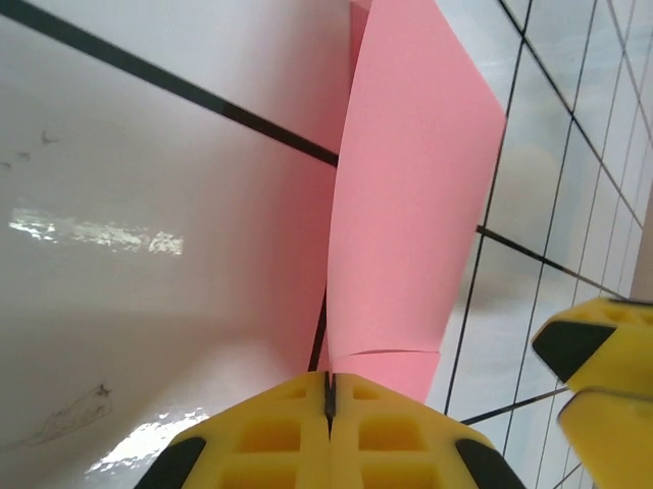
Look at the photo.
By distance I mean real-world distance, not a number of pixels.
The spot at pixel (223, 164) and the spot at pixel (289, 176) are 0.8 in apart.
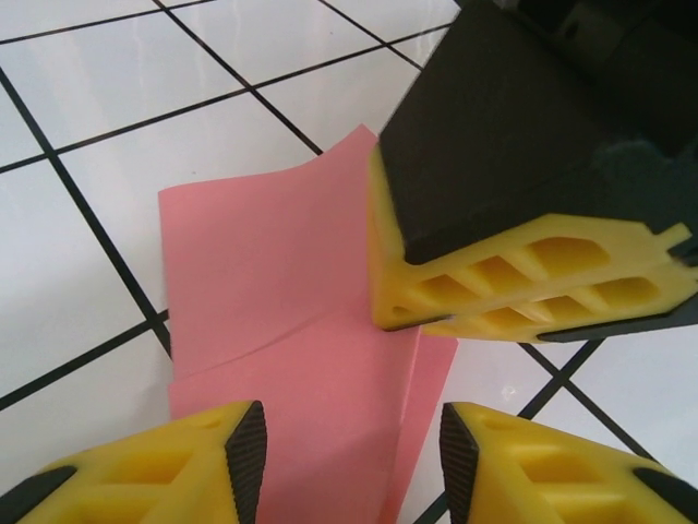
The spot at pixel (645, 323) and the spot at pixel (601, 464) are 1.2 in apart.
